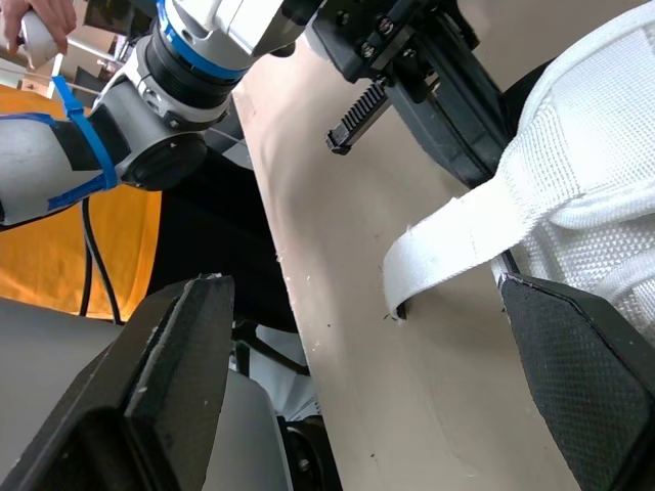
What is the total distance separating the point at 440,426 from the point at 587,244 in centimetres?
9.9

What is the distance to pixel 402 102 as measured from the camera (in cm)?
15.1

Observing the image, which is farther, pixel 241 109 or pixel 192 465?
pixel 241 109

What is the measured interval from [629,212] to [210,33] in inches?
8.01

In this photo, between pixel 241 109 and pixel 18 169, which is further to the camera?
pixel 241 109

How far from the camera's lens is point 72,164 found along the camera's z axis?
25.2 centimetres

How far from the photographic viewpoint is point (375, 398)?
20.0cm

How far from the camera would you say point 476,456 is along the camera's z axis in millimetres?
153

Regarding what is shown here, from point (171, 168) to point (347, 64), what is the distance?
0.620 ft

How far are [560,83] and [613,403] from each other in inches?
3.23

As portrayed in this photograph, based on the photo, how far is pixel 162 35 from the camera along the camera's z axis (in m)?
0.226

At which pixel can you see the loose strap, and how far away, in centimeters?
(461, 240), 12.6 centimeters

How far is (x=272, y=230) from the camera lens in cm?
32.5

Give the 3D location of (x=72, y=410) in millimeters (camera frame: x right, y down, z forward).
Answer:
(-37, 24, 57)

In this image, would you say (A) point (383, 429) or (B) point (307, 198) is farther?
(B) point (307, 198)

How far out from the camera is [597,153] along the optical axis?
93 millimetres

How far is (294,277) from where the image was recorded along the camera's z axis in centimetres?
28.4

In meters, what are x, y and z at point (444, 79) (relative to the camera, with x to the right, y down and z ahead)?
(0.041, -0.060, 0.140)
